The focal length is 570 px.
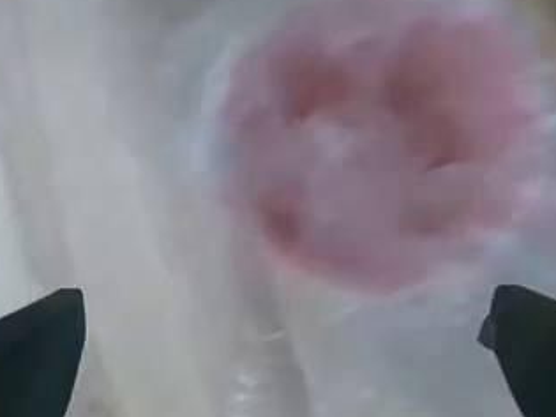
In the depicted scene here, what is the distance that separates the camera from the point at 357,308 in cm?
24.6

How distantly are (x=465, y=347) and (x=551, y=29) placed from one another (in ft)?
0.461

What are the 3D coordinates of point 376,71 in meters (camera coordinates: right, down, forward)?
(0.043, -0.060, 0.254)

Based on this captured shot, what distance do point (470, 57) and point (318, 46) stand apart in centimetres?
6.5

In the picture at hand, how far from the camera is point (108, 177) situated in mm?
254

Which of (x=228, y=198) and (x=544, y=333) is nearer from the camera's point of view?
(x=544, y=333)

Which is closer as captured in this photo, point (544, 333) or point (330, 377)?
point (544, 333)

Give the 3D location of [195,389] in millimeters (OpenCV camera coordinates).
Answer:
(-36, 77, 243)

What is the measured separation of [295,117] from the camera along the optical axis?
0.252m

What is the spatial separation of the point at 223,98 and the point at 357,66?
0.061 m

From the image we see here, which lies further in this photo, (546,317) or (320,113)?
(320,113)

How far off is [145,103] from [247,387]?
134 millimetres

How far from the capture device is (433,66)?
255 mm

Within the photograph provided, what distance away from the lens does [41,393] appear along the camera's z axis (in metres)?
0.085

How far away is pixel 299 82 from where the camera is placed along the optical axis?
25.3 cm

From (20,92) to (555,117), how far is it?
0.781 ft

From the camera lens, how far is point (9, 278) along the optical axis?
250mm

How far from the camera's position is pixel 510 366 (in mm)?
103

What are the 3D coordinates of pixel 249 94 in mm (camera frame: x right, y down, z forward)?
(-13, -50, 253)

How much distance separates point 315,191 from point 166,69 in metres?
0.088

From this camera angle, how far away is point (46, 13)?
26.2 cm
